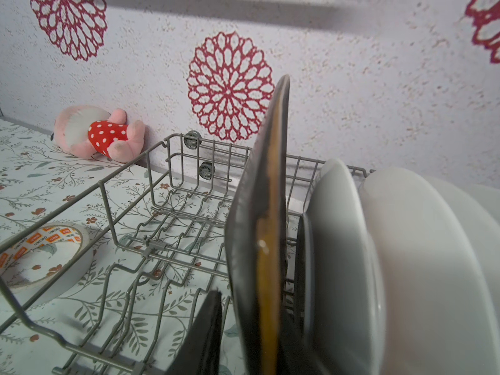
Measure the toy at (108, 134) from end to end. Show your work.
True size ≈ 17.6 cm
Opposite edges: (54, 128), (143, 138)
Apparent size = sqrt((143 - 54)^2 + (138 - 128)^2) = 90 px
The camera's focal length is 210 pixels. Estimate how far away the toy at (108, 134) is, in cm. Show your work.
Distance from the camera = focal length * true size / apparent size = 210 * 17.6 / 90 = 41.1 cm
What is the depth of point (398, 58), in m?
0.279
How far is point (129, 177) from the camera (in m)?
0.414
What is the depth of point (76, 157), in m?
0.453
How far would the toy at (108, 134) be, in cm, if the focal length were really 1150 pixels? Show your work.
Distance from the camera = focal length * true size / apparent size = 1150 * 17.6 / 90 = 224.9 cm
